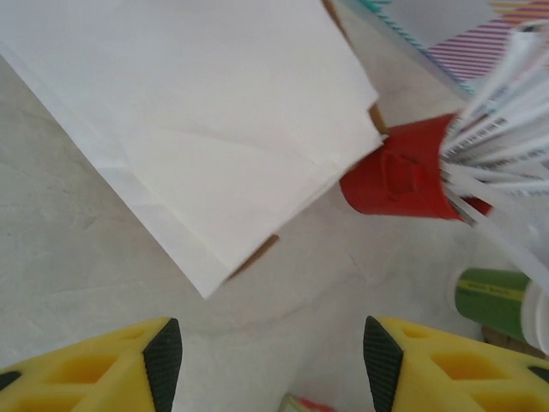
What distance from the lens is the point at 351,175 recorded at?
1.100 ft

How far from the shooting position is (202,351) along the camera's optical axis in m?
0.28

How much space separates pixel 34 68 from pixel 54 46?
0.051 feet

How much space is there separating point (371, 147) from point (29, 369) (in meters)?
0.28

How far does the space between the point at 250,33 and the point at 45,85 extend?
132 millimetres

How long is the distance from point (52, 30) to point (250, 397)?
31.5 centimetres

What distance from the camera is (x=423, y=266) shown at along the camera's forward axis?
1.386 feet

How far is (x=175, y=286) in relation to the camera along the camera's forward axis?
0.27m

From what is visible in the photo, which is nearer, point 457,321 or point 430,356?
point 430,356

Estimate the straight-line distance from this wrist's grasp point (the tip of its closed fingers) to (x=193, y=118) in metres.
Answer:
0.16

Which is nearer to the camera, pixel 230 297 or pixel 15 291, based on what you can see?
pixel 15 291

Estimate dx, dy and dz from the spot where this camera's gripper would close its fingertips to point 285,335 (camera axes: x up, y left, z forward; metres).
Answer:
(-0.089, -0.014, 0.232)

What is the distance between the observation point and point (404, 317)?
40.8cm

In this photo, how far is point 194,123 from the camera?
8.40 inches

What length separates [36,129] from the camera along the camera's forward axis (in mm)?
224

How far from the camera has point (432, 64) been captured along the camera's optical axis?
1.442 ft

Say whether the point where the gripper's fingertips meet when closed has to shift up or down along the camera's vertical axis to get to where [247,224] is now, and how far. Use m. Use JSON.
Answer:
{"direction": "up", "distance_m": 0.023}

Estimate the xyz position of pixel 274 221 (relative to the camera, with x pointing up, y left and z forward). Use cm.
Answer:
(-1.1, -0.4, 24.5)

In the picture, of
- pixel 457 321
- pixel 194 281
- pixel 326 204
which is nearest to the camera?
pixel 194 281

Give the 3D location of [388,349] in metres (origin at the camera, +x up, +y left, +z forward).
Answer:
(-0.032, -0.027, 0.076)

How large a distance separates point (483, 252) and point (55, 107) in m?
0.54

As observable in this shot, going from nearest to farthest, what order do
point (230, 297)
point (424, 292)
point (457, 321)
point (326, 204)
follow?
point (230, 297) < point (326, 204) < point (424, 292) < point (457, 321)

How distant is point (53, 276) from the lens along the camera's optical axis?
23.1 cm

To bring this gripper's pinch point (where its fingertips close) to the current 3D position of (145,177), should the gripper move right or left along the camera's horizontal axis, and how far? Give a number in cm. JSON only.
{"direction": "left", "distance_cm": 7.4}

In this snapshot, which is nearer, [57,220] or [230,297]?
[57,220]

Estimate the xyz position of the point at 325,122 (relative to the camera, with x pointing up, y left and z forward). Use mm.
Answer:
(67, -44, 266)

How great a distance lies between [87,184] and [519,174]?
1.133ft
